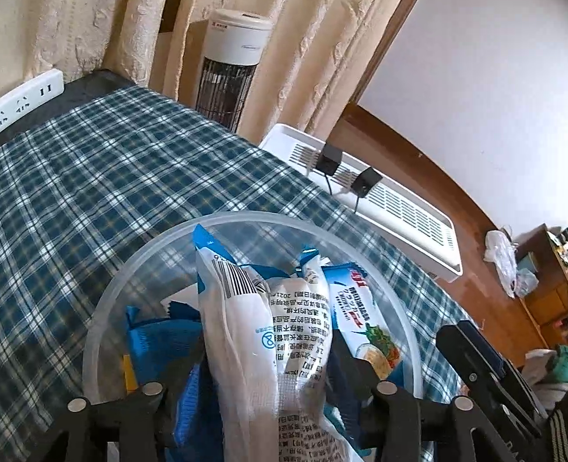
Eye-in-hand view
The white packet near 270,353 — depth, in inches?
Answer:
3.3
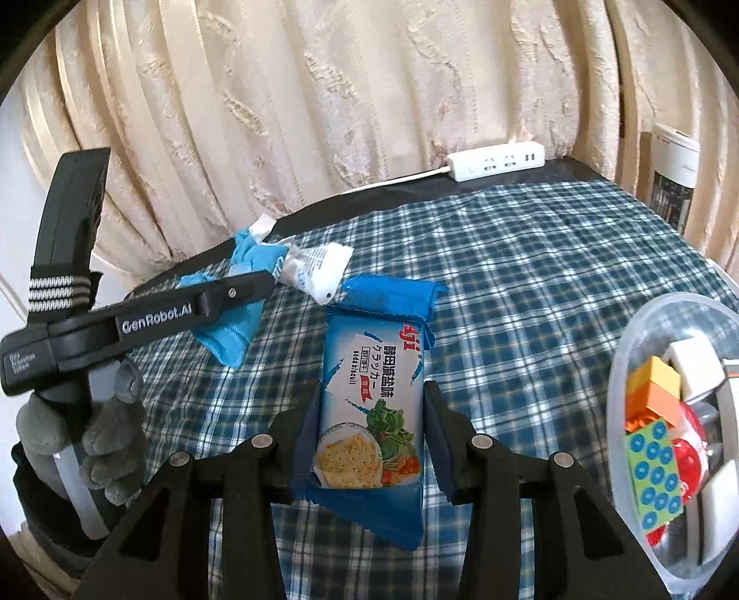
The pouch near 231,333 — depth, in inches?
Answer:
6.3
